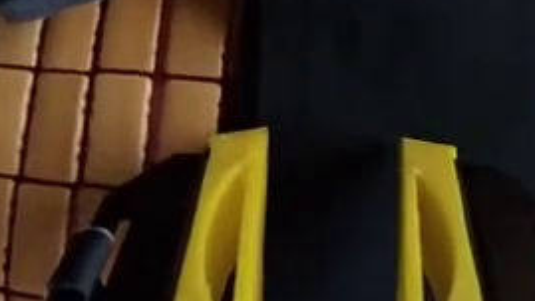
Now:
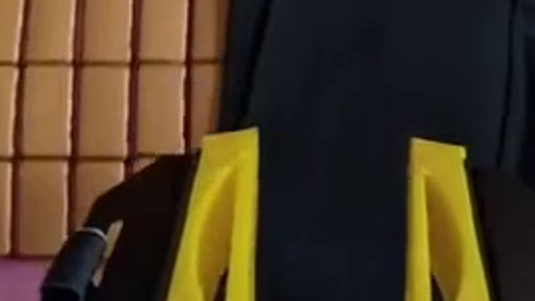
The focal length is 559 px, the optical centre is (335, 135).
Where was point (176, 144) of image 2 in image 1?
out of view
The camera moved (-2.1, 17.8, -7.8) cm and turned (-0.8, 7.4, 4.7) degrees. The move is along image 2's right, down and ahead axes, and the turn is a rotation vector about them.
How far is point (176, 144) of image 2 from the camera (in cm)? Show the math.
Match in image 1: out of view, so can't triangulate
Depth: about 23.2 cm
